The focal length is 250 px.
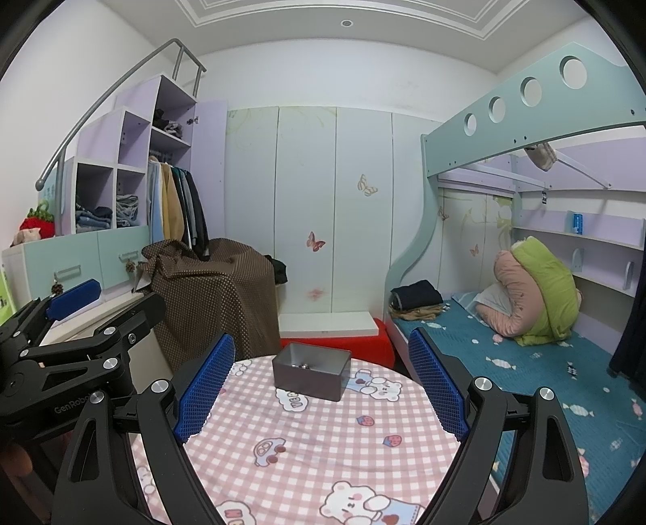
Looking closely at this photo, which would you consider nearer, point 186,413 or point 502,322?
point 186,413

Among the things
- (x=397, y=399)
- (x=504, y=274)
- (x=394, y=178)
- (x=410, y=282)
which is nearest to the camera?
(x=397, y=399)

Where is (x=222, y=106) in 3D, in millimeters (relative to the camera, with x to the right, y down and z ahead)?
(-676, -1154, 1410)

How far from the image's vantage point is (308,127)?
1535mm

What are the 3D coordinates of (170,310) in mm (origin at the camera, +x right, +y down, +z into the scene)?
(-657, 185, 969)

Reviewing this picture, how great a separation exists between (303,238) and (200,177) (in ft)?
2.770

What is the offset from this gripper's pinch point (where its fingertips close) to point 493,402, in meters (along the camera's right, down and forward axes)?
(0.061, 0.010, -0.067)

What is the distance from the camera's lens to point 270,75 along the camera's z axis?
56.71 inches

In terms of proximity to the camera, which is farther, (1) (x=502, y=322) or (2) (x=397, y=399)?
(1) (x=502, y=322)

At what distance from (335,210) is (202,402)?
1646mm

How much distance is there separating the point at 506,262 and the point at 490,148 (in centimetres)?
78.4

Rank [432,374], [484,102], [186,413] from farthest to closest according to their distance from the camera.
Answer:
[484,102] → [432,374] → [186,413]

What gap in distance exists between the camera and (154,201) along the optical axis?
3.451 ft

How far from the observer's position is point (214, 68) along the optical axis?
1398mm

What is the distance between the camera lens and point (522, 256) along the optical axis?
1.138 meters

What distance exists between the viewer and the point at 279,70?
1434 mm

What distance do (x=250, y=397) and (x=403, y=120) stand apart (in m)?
1.879

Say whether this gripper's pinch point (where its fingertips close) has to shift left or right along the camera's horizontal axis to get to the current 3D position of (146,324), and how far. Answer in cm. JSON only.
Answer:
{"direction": "left", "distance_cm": 9.6}

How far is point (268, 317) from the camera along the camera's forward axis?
4.188ft

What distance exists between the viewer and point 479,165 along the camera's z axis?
1.160 meters

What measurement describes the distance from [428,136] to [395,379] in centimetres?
158.0

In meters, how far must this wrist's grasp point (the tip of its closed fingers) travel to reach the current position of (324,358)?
0.440

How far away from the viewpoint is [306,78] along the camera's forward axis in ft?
4.773

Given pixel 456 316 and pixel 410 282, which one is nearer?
pixel 456 316

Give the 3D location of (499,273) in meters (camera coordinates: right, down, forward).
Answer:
(1.169, 0.027, 1.305)

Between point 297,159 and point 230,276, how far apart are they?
3.341ft

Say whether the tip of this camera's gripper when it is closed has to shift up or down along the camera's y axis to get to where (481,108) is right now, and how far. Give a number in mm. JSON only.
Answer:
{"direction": "up", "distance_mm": 771}
